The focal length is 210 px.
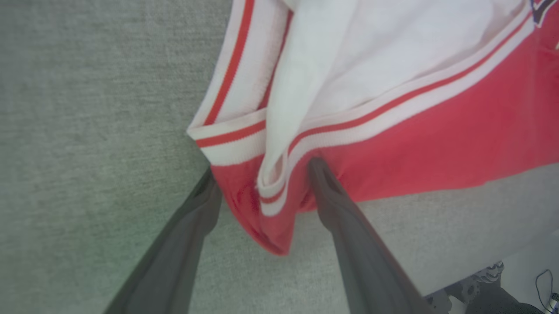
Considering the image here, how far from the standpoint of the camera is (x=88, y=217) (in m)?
0.09

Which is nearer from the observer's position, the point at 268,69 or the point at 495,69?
the point at 268,69

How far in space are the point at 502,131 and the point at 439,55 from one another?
7.6cm

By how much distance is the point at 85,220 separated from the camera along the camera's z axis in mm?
85

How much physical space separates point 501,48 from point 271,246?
170mm

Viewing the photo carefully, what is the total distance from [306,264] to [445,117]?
11.4cm

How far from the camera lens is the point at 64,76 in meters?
0.08

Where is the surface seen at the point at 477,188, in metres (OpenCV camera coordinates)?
(0.137, 0.028, 0.143)

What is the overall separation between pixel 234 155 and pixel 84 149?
0.188 ft

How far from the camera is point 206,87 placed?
0.287ft

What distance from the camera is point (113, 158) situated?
8.3 centimetres

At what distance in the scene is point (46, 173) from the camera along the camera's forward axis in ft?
0.26

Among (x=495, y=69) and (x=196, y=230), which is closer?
(x=196, y=230)

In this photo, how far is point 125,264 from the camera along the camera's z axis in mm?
92

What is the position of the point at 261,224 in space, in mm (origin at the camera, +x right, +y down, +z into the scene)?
(-8, 36, 102)

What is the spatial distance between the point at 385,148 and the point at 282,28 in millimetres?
78

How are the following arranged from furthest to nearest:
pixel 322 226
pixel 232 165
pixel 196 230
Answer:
pixel 322 226, pixel 232 165, pixel 196 230

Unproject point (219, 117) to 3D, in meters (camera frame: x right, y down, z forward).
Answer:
(-0.024, -0.013, 0.089)

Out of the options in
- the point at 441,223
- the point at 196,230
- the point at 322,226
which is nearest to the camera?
the point at 196,230

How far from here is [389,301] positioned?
0.05 m

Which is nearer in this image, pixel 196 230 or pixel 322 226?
pixel 196 230

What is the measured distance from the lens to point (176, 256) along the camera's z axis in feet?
0.20

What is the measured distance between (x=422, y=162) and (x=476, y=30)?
0.251ft
